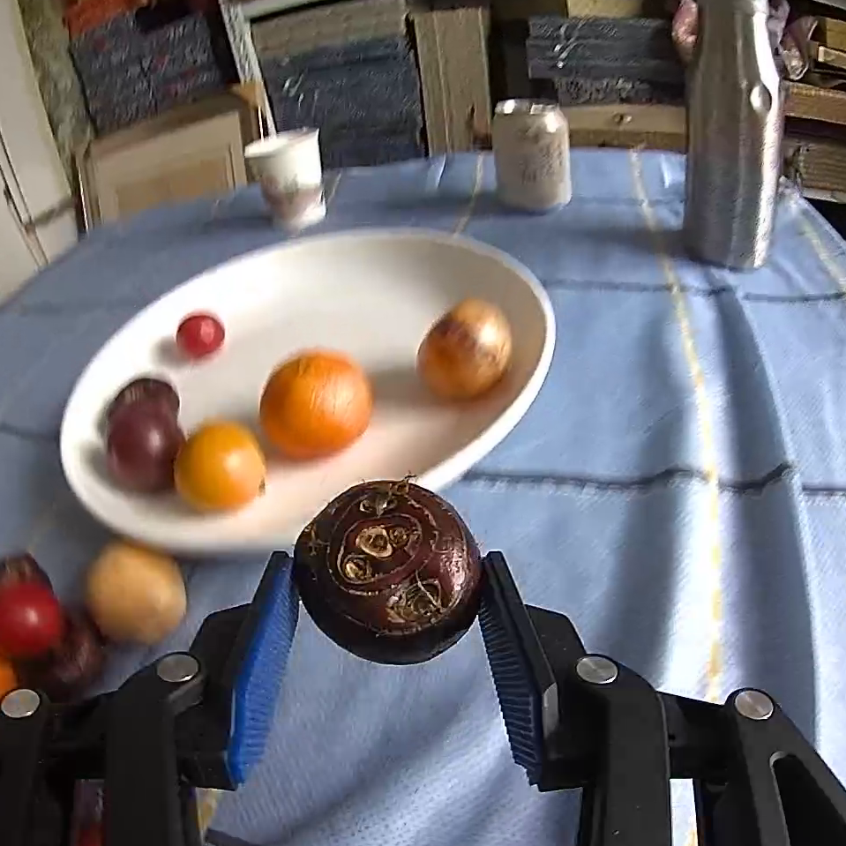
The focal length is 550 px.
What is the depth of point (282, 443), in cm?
22.4
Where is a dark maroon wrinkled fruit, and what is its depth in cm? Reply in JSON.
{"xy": [390, 569], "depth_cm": 10.6}
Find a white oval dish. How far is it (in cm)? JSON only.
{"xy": [369, 269], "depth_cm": 34.6}
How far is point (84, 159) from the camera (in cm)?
129.0
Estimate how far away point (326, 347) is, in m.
0.309
